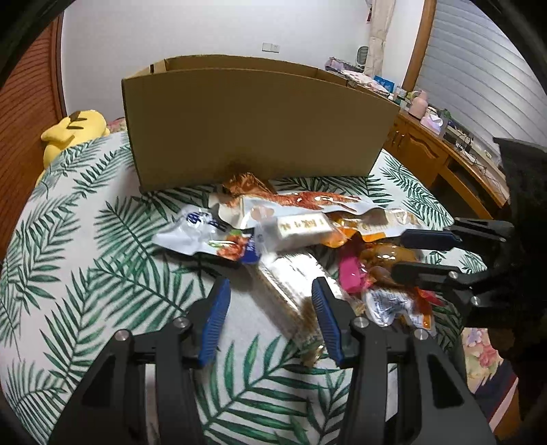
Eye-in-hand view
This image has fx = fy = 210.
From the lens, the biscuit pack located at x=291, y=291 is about 132 mm away.
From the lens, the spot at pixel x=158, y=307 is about 124 mm away.
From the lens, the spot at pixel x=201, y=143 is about 175 mm away.
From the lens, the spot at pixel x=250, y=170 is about 220 mm away.
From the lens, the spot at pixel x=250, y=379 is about 106 mm away.
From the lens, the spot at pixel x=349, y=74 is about 1373 mm away.
